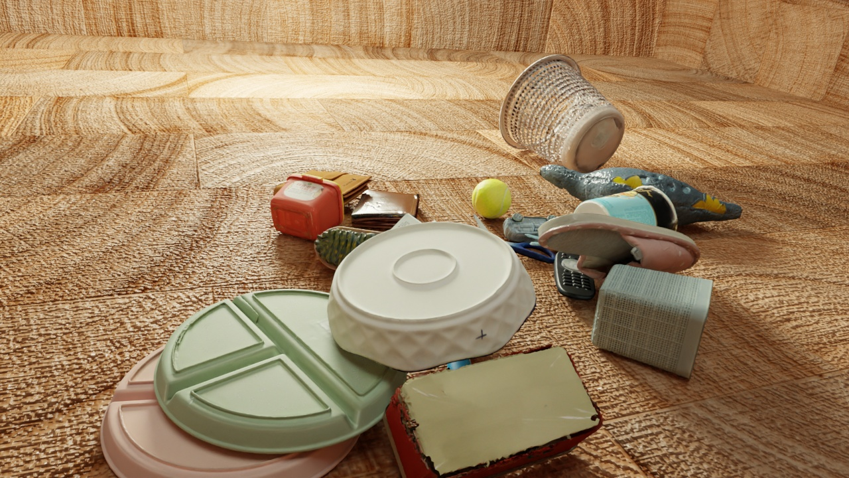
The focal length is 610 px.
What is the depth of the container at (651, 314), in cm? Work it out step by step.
Opposite edges: (597, 298), (703, 328)
Physical span across the line of sight ≈ 12.5 cm
Apparent span = sqrt((703 - 597)^2 + (328 - 298)^2) = 110 px
Depth = focal length * physical span / apparent span = 610 * 12.5 / 110 = 69.3 cm
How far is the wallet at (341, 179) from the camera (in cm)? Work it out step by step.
Opposite edges: (272, 192), (371, 176)
Physical span across the line of sight ≈ 16.5 cm
Apparent span = sqrt((371 - 272)^2 + (192 - 176)^2) = 100 px
Depth = focal length * physical span / apparent span = 610 * 16.5 / 100 = 100.7 cm
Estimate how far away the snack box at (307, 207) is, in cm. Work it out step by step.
Opposite edges: (270, 207), (343, 207)
Physical span across the line of sight ≈ 10.8 cm
Apparent span = 343 - 270 = 73 px
Depth = focal length * physical span / apparent span = 610 * 10.8 / 73 = 90.2 cm
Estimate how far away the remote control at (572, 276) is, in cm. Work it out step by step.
Opposite edges: (573, 254), (573, 299)
Physical span across the line of sight ≈ 6.0 cm
Apparent span = 299 - 254 = 45 px
Depth = focal length * physical span / apparent span = 610 * 6.0 / 45 = 81.3 cm
